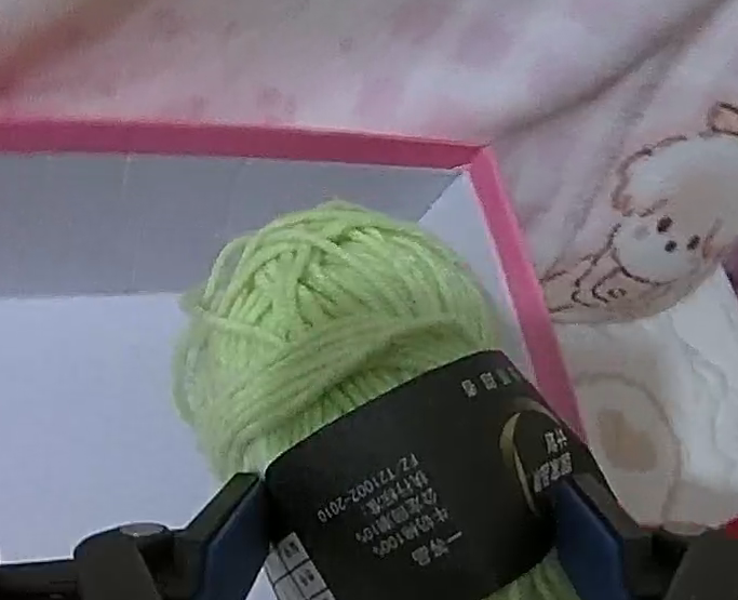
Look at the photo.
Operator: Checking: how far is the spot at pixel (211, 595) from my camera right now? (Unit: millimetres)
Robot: 107 millimetres
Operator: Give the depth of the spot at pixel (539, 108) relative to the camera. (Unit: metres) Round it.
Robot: 0.28 metres
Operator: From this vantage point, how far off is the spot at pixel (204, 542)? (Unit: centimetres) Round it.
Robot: 11 centimetres
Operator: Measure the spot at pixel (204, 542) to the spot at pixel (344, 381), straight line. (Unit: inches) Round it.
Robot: 2 inches
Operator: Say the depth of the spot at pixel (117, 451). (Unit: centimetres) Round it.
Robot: 26 centimetres
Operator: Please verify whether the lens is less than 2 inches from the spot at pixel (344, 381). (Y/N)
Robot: N
